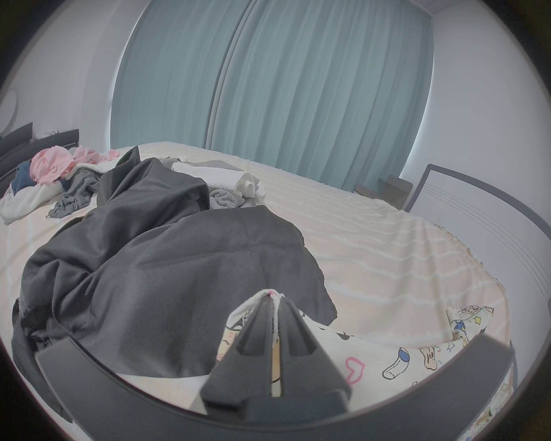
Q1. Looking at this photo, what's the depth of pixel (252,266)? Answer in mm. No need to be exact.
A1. Somewhere near 142 millimeters.

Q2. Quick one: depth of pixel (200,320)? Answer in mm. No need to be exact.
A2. Close to 91 millimeters.

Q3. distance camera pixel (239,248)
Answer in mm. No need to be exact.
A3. 146 millimeters, roughly.

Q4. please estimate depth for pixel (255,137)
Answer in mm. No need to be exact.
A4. Approximately 1088 millimeters.

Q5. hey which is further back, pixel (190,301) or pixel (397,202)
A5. Farther: pixel (397,202)

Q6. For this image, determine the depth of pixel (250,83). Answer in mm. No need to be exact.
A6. I'd say 884 millimeters.

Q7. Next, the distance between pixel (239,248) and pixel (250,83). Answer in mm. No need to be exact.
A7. That's roughly 1317 millimeters.

